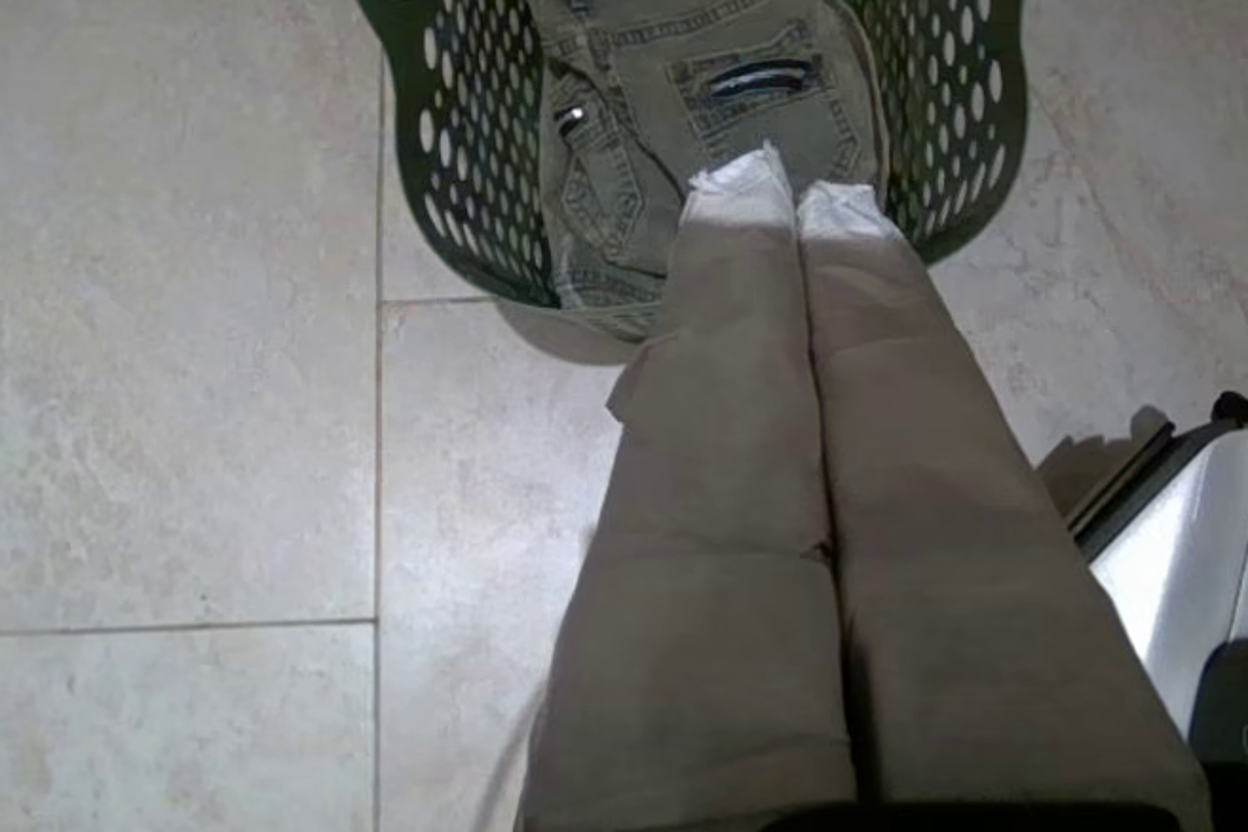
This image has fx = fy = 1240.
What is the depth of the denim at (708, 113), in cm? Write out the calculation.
Actual span ~ 20.7 cm
Opposite edges: (542, 131), (874, 97)
Apparent span = sqrt((874 - 542)**2 + (131 - 97)**2) = 334 px
Distance = focal length * actual span / apparent span = 1240 * 20.7 / 334 = 76.9 cm
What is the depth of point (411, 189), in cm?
51.2
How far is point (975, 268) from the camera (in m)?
0.810
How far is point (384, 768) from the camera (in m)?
0.748
